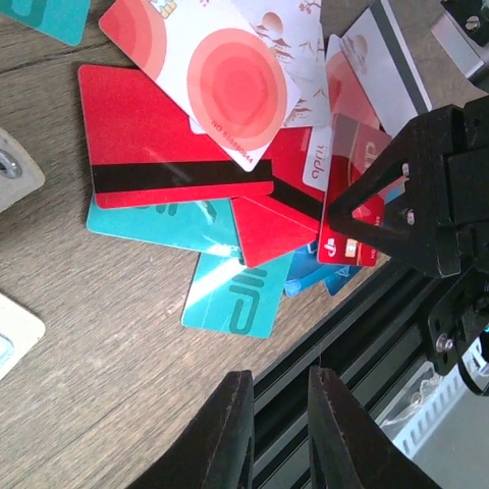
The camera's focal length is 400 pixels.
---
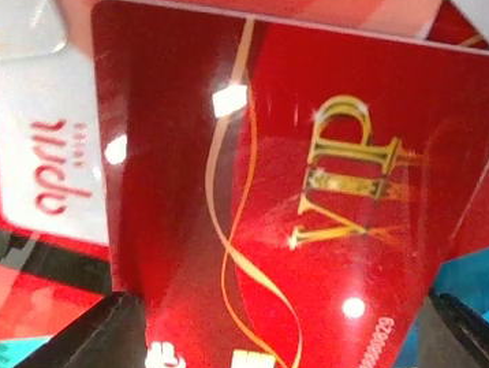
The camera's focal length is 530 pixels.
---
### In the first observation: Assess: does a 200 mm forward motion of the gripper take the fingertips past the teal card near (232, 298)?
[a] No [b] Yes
[b]

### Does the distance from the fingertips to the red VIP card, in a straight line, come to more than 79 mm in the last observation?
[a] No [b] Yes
[a]

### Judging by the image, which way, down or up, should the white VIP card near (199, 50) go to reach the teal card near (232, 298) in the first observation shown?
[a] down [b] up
[a]

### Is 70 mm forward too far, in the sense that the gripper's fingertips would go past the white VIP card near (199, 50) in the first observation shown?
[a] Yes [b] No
[b]

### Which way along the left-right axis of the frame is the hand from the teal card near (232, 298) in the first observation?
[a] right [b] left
[a]

